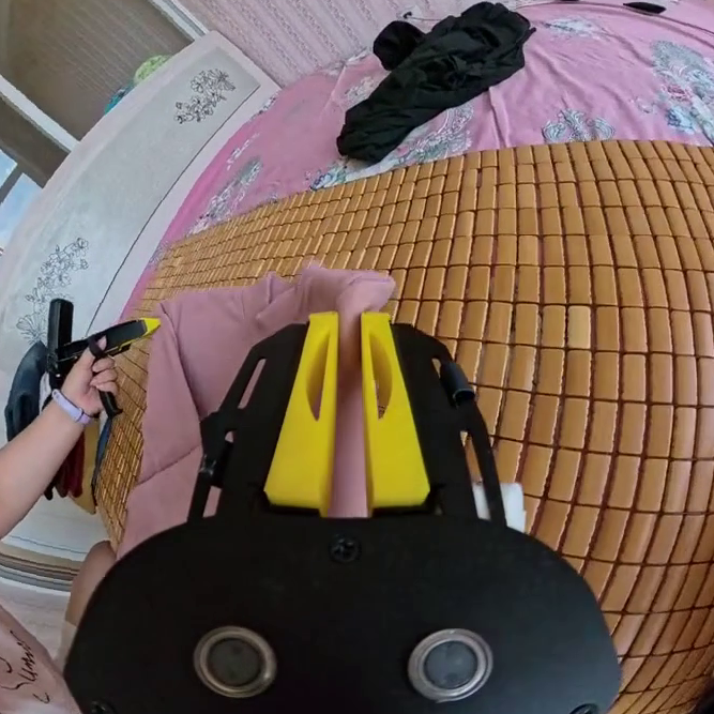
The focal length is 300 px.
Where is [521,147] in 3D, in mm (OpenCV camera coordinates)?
(228, -272, 305)

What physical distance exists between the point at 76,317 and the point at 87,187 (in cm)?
49.2

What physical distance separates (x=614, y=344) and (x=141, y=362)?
901mm

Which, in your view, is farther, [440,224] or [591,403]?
[440,224]

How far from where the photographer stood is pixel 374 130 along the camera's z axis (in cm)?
43.3

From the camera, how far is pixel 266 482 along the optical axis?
6.5 cm

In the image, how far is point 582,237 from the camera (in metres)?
0.235

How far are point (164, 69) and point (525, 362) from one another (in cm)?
171.9

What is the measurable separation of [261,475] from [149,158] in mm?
1407

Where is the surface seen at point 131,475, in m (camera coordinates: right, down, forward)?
(-0.461, 0.264, 0.499)

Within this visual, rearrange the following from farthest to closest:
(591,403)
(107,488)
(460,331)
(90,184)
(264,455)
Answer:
(90,184)
(107,488)
(460,331)
(591,403)
(264,455)

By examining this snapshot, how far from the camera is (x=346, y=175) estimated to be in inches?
19.35

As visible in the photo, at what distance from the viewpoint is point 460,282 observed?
294 millimetres

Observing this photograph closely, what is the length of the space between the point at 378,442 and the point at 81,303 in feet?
4.084

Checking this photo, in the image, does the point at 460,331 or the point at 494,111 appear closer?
the point at 460,331

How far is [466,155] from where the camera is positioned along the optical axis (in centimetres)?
35.3

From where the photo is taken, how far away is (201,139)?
3.299 ft

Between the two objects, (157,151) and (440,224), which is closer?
(440,224)

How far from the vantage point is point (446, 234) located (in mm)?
323

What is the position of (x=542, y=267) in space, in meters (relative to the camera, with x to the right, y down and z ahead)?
(0.182, -0.082, 0.252)

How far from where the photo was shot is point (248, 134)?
41.88 inches

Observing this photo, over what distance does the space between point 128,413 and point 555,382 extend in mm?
820

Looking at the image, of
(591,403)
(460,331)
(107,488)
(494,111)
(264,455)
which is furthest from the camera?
(107,488)
